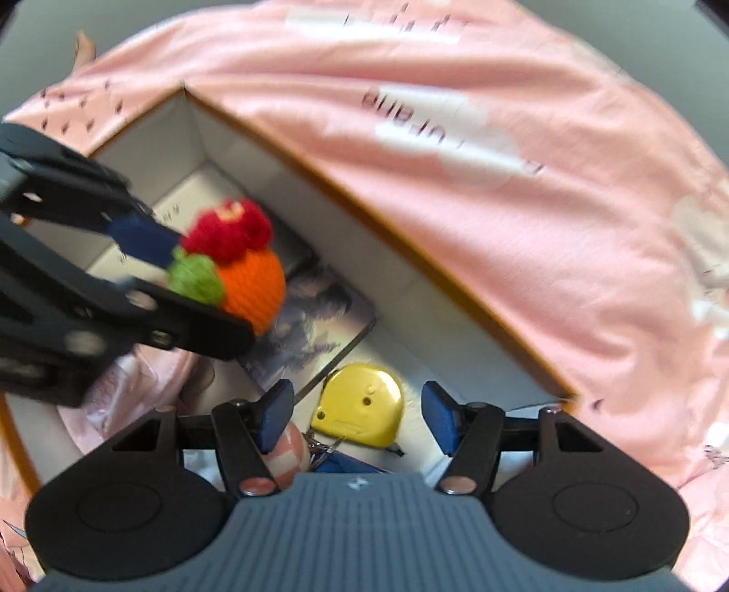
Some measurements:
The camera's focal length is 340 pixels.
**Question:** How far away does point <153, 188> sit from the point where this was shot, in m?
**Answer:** 0.228 meters

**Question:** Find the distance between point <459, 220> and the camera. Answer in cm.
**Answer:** 23.8 centimeters

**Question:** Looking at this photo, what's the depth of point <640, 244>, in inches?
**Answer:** 8.2 inches

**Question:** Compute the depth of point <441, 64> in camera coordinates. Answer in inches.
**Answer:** 9.8 inches

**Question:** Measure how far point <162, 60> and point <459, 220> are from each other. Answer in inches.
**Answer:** 15.9 inches

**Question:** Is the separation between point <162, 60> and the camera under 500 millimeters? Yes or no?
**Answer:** yes

